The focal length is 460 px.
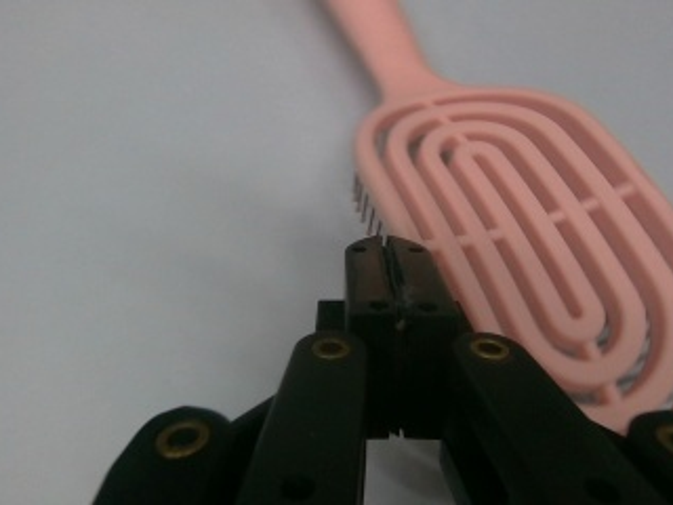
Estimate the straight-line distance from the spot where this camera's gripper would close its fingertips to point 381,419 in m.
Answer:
0.04

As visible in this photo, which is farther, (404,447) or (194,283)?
(194,283)

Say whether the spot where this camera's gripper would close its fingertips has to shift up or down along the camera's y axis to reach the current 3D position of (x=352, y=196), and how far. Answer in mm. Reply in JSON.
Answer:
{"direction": "up", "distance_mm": 26}

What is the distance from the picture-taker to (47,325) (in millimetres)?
133

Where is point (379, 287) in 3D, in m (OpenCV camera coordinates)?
(0.008, 0.007, 0.086)

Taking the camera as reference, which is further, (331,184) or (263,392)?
(331,184)

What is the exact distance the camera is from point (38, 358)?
0.13 metres

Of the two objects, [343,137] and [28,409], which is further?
[343,137]

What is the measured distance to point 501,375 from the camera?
67 mm

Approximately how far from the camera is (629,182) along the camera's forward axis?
123 mm

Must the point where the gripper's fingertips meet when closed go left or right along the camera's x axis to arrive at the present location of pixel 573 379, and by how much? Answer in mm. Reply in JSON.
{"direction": "right", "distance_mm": 38}

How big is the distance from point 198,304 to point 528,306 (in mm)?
93

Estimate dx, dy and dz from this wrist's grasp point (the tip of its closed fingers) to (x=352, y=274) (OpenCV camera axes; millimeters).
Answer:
(-6, -2, -21)

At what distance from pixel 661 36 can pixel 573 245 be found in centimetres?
16.6

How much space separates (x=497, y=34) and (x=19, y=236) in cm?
20.6

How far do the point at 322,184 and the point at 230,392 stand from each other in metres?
0.08

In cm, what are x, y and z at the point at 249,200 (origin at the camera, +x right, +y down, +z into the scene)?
(-3.0, -1.8, 15.7)

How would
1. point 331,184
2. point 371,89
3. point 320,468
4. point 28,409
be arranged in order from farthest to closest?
point 371,89
point 331,184
point 28,409
point 320,468

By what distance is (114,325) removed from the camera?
0.441 ft

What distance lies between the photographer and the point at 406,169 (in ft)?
0.42

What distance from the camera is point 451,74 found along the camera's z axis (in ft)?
0.63

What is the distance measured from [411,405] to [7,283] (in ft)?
0.43

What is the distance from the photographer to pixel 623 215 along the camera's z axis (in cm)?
11.3

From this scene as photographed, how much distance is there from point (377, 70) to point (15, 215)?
0.14m

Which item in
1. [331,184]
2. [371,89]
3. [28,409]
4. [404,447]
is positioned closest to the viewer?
[404,447]

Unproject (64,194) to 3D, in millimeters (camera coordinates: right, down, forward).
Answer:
(-93, -20, 155)

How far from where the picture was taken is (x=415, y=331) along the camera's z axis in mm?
78
